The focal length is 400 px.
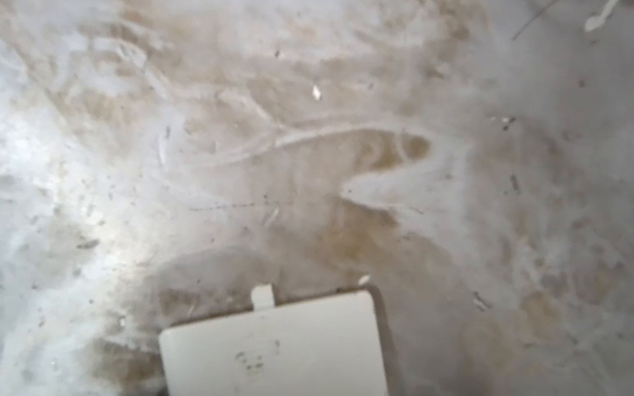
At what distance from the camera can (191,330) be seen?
89 millimetres

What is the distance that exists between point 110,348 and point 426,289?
7.4 centimetres

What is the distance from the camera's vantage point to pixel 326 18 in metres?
0.083

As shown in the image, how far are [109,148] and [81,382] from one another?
52 millimetres

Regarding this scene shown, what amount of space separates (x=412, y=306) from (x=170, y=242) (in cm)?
5.6

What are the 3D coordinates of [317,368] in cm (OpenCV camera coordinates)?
(0.0, 3.5, 9.0)

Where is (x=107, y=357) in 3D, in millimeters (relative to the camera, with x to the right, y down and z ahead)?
(-49, 35, 93)

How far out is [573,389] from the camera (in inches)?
3.91

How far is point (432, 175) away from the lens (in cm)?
8.9

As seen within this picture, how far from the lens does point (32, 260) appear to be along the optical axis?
8.9 cm

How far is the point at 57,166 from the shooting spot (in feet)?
0.280

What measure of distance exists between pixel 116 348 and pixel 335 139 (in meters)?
0.067

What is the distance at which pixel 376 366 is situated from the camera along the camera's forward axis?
0.091 meters

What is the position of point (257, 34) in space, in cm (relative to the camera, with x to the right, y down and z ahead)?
(-1.2, -3.1, 8.3)

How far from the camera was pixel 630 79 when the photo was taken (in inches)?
3.43

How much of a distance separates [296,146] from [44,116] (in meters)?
0.053

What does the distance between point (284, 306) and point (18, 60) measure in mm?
73

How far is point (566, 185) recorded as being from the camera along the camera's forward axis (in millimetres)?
91
